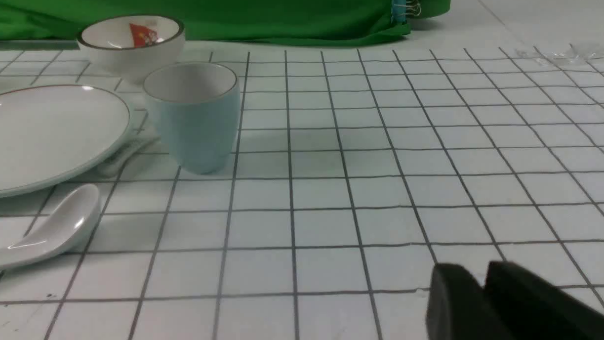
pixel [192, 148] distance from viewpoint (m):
0.36
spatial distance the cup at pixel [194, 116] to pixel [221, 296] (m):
0.13
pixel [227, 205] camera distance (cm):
35
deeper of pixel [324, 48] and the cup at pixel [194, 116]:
pixel [324, 48]
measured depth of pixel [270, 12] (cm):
59
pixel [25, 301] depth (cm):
28
